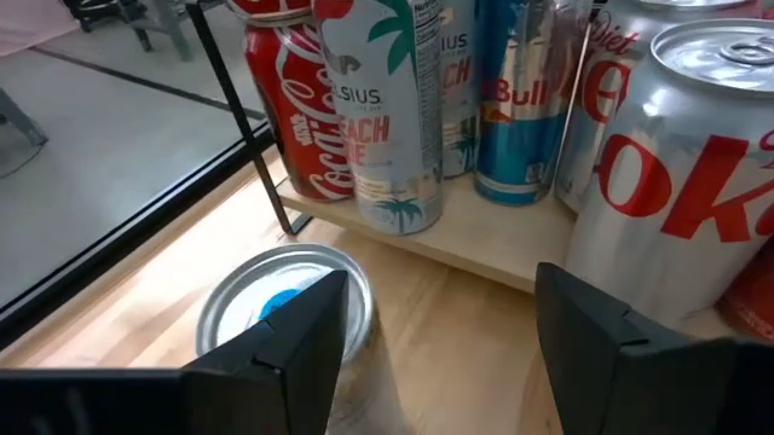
> In standard pixel coordinates, does the blue can @ [530, 50] have a larger x-coordinate than the red can @ [283, 52]?
yes
> If you traced a finger across the picture starting from its left side, would it hit the lid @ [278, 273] after the blue can @ [530, 50]?
no
> In the camera's view, would moving the gripper a little to the right bring it sideways nearer to the red can @ [283, 52]?
no
> To get the lid closer to the gripper, should someone slide it right or left in the camera image?
right
